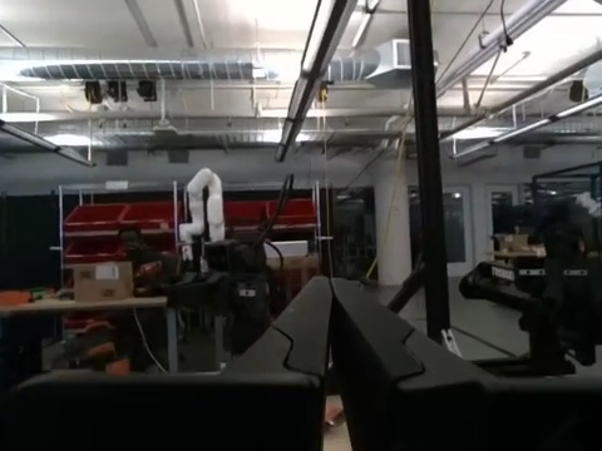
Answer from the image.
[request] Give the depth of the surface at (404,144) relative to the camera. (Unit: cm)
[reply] 490.5cm
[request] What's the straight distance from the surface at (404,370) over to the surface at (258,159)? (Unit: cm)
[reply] 515.8cm
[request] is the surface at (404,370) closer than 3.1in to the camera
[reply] yes
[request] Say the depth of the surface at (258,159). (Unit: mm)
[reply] 5119mm
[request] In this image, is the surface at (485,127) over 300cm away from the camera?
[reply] yes
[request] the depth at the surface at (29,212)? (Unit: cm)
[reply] 411.6cm
